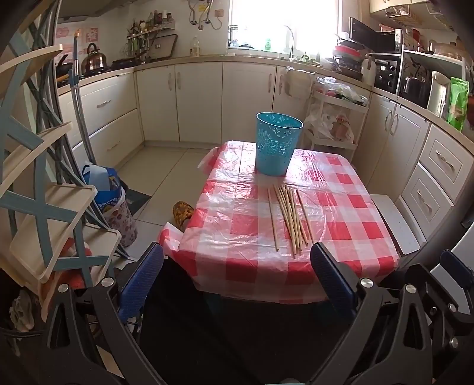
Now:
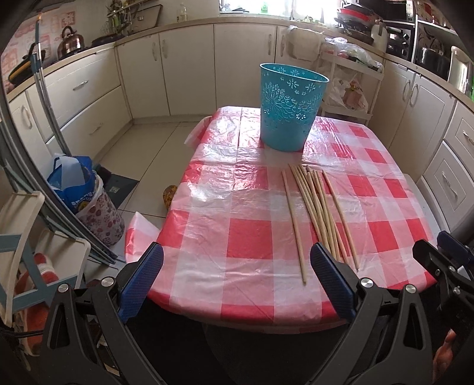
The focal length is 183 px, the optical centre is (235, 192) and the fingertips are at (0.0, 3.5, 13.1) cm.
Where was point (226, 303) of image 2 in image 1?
[229, 257]
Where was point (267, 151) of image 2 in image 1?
[259, 175]
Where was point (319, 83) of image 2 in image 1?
[294, 129]
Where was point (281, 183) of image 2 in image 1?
[266, 195]
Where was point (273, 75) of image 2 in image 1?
[264, 124]
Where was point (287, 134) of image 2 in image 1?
[273, 164]
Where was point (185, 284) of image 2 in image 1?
[205, 246]
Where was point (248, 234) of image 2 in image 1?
[244, 222]
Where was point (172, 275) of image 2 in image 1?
[197, 242]
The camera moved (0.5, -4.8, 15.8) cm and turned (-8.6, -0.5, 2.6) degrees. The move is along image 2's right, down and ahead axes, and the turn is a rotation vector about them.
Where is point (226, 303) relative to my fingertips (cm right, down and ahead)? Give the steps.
In image 1: (229, 257)
Lens distortion: too large to triangulate
Depth by eye: about 16.6 cm
Right of the camera: about -1.0 cm
Down from the camera: about 11.6 cm
From the fingertips = (right, down, depth) - fingertips = (-1.0, 11.6, 16.6) - (0.0, 3.5, 13.1) = (-1.0, 8.1, 3.5) cm
Would closing now pinch that exact spot? no
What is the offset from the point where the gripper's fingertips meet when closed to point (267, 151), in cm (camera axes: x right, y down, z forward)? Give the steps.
In image 1: (259, 175)
Lens distortion: small
With the camera's turn undone = (259, 175) rotated by (8.6, 0.5, -2.6) degrees = (260, 146)
Disparity in x = 260 - 267 = -7 px, too small to triangulate
Depth by eye: about 34.3 cm
Right of the camera: about 6.2 cm
Down from the camera: about -7.8 cm
From the fingertips = (right, down, depth) - fingertips = (6.2, -7.8, 34.3) - (0.0, 3.5, 13.1) = (6.2, -11.3, 21.2) cm
Would closing now pinch that exact spot? no
